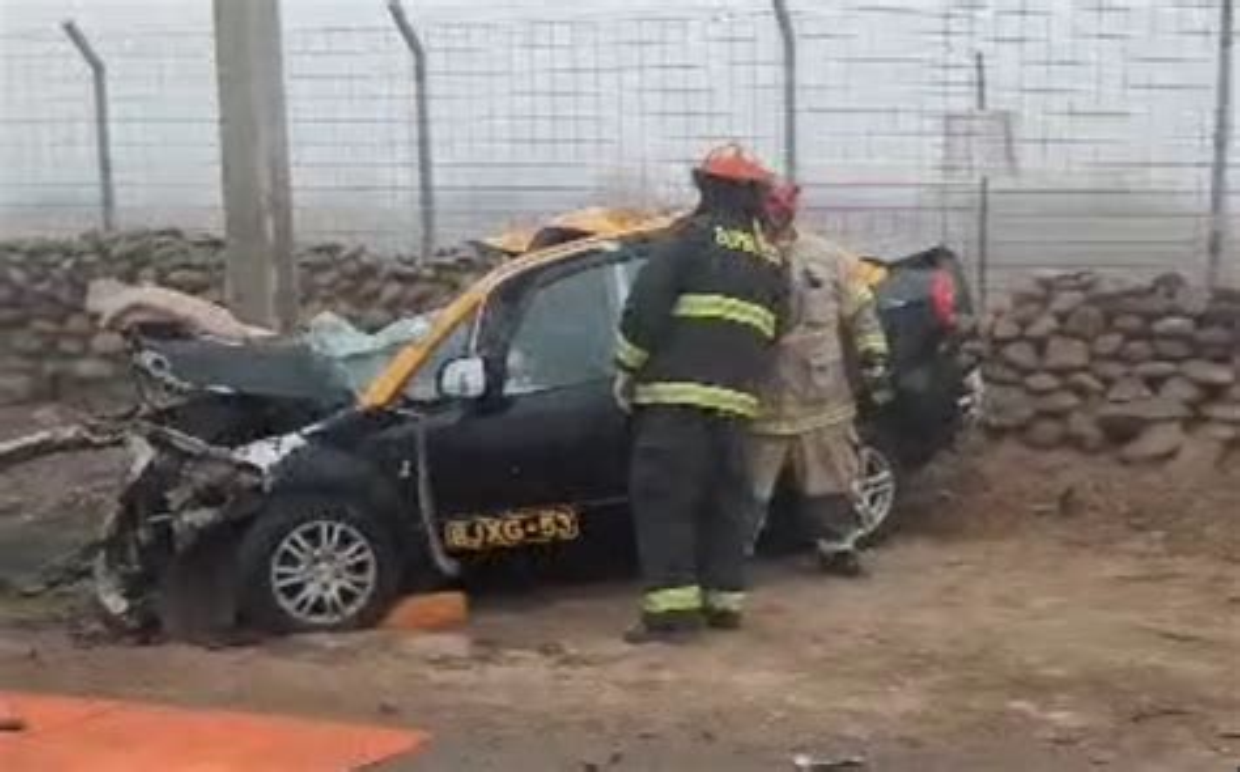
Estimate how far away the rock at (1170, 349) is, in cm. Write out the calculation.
Endpoints: (1154, 348), (1192, 348)
Real size ~ 19.1 cm
Size in the image = 1192 - 1154 = 38 px
Focal length ~ 2430 px
Distance = focal length * real size / size in the image = 2430 * 19.1 / 38 = 1221.4 cm
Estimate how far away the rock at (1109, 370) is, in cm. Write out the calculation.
Endpoints: (1090, 366), (1129, 369)
Real size ~ 19.7 cm
Size in the image = sqrt((1129 - 1090)**2 + (369 - 366)**2) = 39 px
Distance = focal length * real size / size in the image = 2430 * 19.7 / 39 = 1227.5 cm
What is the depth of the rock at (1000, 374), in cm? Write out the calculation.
Endpoints: (983, 371), (1024, 375)
Real size ~ 21.0 cm
Size in the image = sqrt((1024 - 983)**2 + (375 - 371)**2) = 41 px
Distance = focal length * real size / size in the image = 2430 * 21.0 / 41 = 1244.6 cm
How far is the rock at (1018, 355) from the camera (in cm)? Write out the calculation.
Endpoints: (1001, 354), (1039, 354)
Real size ~ 19.2 cm
Size in the image = 1039 - 1001 = 38 px
Distance = focal length * real size / size in the image = 2430 * 19.2 / 38 = 1227.8 cm
